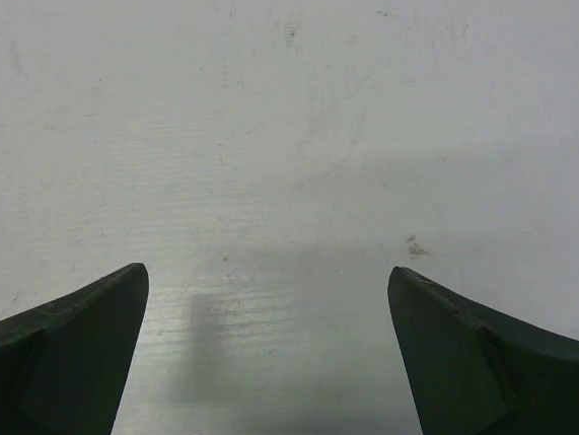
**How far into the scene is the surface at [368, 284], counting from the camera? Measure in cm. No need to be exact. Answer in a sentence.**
Along the camera's viewing axis, the surface at [368, 284] is 18 centimetres out.

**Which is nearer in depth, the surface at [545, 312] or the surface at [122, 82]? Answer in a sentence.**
Comparing the surface at [545, 312] with the surface at [122, 82], the nearer to the camera is the surface at [545, 312].

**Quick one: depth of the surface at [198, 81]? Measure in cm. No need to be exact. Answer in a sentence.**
The camera is separated from the surface at [198, 81] by 22 centimetres.

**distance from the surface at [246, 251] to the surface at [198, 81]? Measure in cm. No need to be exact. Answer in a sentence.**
The actual distance between the surface at [246, 251] and the surface at [198, 81] is close to 10 centimetres.

